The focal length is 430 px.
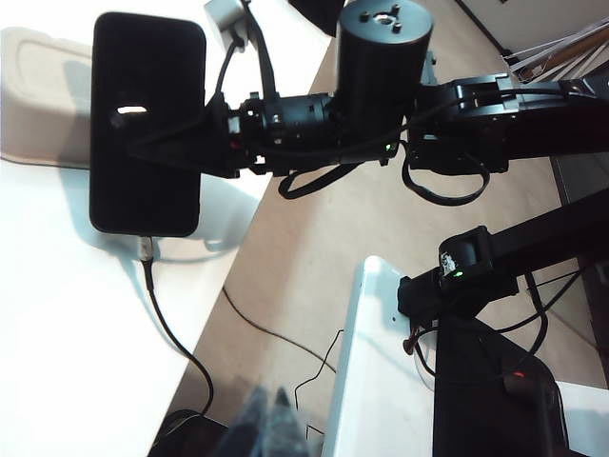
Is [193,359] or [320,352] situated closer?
[193,359]

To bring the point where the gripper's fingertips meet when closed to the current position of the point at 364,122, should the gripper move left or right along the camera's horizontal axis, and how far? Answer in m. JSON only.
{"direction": "right", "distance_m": 0.047}

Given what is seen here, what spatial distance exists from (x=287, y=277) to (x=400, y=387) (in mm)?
1013

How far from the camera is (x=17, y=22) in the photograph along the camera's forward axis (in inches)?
15.71

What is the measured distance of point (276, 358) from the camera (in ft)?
4.34

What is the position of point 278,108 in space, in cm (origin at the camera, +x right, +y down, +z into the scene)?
(-2.4, -8.6, 30.7)

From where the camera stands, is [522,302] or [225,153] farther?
[522,302]

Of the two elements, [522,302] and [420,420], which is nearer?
[420,420]

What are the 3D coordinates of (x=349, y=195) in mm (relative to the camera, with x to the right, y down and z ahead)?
(168, -155, 1961)

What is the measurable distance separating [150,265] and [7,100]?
0.16 m

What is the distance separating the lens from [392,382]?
1.650ft

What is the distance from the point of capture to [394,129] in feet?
1.04

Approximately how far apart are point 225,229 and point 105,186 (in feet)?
0.46

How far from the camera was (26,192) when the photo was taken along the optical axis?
0.34 m

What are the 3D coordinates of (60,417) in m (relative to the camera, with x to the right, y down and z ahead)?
(-0.168, 0.125, 0.288)

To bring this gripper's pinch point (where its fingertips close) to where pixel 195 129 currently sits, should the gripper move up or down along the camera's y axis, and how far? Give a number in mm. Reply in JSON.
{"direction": "up", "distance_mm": 109}

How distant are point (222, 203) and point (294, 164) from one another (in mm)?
158

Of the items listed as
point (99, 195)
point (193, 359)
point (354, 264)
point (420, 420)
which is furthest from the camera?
point (354, 264)

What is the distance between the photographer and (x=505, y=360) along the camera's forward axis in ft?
2.17

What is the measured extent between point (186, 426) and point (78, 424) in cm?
74.5

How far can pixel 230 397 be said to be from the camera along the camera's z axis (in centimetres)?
117.2

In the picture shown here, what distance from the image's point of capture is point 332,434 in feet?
1.43

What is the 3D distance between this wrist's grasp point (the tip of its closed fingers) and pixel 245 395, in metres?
1.20

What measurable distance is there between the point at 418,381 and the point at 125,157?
16.36 inches

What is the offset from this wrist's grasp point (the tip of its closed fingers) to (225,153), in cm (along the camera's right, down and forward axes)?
(-5.4, -9.2, 21.5)

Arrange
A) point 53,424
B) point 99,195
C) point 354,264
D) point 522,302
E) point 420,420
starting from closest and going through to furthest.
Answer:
point 53,424
point 99,195
point 420,420
point 354,264
point 522,302

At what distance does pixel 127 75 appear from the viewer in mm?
303
